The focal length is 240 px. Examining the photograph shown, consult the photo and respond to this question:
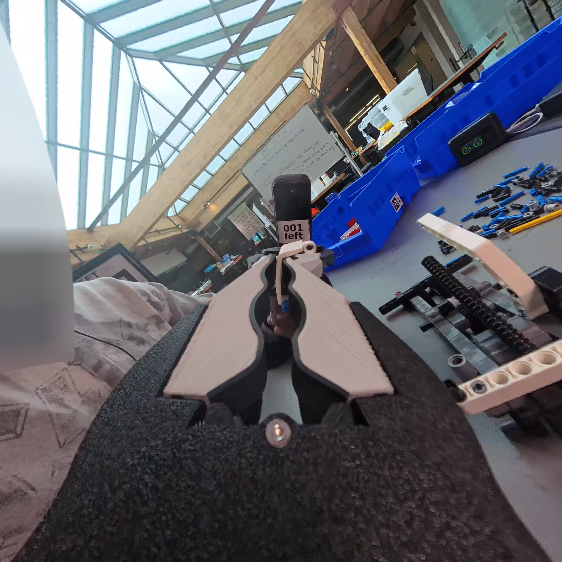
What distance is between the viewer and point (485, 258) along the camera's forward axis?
0.108 meters

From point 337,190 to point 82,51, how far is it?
490.4 centimetres

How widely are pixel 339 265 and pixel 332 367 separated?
0.469 metres

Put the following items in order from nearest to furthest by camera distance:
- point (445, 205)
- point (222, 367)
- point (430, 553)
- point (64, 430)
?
point (430, 553)
point (222, 367)
point (64, 430)
point (445, 205)

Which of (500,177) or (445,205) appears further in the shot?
(445,205)

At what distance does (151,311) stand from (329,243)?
0.451 meters

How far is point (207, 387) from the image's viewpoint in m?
0.065

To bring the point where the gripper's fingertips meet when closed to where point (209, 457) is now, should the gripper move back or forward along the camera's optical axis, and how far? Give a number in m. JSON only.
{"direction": "back", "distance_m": 0.105}

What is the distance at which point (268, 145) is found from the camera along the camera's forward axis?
7.759ft

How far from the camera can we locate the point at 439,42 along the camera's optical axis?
480.5cm

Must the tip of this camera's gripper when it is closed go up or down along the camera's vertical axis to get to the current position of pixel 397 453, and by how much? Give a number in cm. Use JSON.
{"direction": "down", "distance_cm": 5.0}

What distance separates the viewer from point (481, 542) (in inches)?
1.51

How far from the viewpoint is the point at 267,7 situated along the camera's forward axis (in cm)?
420.2

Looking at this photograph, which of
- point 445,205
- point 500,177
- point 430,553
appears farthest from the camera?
point 445,205

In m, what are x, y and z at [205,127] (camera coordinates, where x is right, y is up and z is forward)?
(-1.550, 3.157, 4.849)

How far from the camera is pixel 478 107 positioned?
463 millimetres

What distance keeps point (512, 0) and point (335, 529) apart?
636.1cm

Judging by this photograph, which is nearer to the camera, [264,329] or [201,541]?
[201,541]

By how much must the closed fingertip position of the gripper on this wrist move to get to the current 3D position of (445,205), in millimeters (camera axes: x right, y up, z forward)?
(274, 112, 238)

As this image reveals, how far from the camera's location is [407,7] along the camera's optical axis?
4956 millimetres

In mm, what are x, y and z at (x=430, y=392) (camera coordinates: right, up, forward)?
(41, -30, 64)

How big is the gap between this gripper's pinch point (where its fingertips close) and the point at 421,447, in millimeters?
117

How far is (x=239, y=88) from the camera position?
15.123 feet

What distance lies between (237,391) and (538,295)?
0.131 metres

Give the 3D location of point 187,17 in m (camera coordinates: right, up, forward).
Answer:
(-1.762, 4.945, 4.429)

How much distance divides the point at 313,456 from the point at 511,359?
4.38 inches

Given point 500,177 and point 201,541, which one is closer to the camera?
point 201,541
